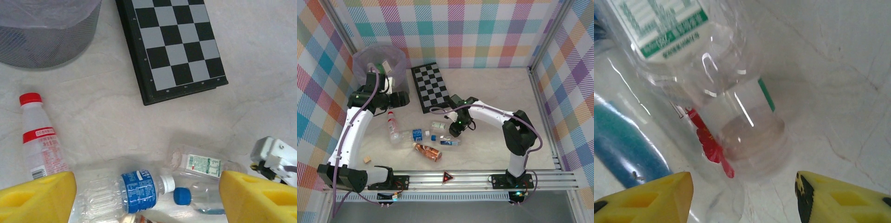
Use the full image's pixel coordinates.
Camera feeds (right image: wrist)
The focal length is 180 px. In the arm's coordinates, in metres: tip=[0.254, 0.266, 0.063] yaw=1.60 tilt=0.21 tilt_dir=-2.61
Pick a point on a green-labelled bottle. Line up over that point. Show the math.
Green-labelled bottle: at (733, 92)
Going straight down, the gripper lands at: (743, 176)
Error right in the picture ≈ -0.005 m
Error up in the picture ≈ 0.045 m
Picture right, in the arm's axes = (cos(yaw), sin(yaw)) = (cos(1.60), sin(1.60)) = (-0.029, 1.000)
Picture up, in the arm's axes = (-sin(yaw), cos(yaw)) = (-1.000, -0.029)
Move = error right × picture right + error up × picture up = -0.005 × (-0.029, 1.000) + 0.045 × (-1.000, -0.029) = (-0.045, -0.006) m
New position = tip + move = (0.254, 0.266) + (-0.045, -0.006) = (0.209, 0.260) m
Distance to move = √((-0.045)² + (-0.006)²) = 0.045 m
Lined up already (within 0.02 m)? 0.045 ≥ 0.02, so no
